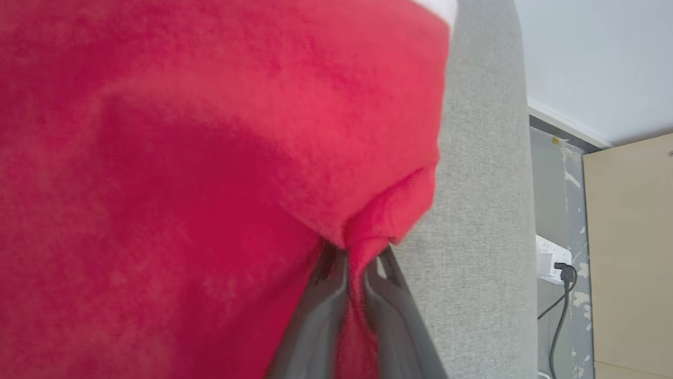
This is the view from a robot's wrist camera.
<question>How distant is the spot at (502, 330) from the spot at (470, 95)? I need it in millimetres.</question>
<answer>130 millimetres</answer>
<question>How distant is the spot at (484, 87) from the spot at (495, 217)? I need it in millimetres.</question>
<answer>77 millimetres</answer>
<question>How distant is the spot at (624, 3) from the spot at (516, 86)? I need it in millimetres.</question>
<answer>409 millimetres</answer>
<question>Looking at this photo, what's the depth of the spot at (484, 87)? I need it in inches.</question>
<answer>7.3 inches</answer>
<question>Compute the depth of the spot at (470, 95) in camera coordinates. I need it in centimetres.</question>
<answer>17.9 centimetres</answer>
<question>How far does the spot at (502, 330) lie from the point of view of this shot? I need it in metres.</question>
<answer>0.153 metres</answer>
